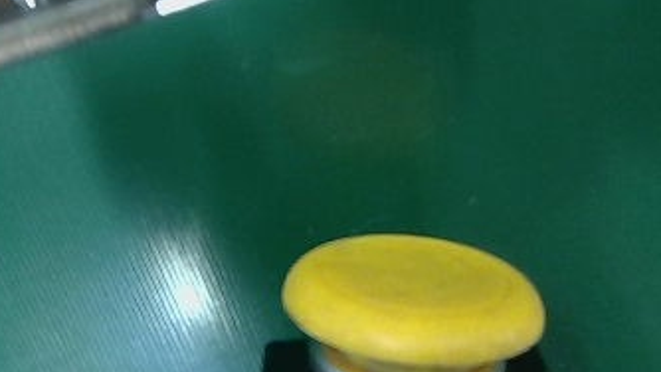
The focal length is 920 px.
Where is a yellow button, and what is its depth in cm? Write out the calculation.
Position in the image: (410, 305)
Opposite edges: (283, 300), (543, 315)
Size in pixels = √((543 - 283)² + (315 - 300)²) = 260 px
Real size ≈ 4.0 cm
Distance from the camera = focal length × real size / size in pixels = 920 × 4.0 / 260 = 14.2 cm
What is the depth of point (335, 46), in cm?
16.0
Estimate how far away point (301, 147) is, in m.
0.166
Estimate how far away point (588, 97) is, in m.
0.165
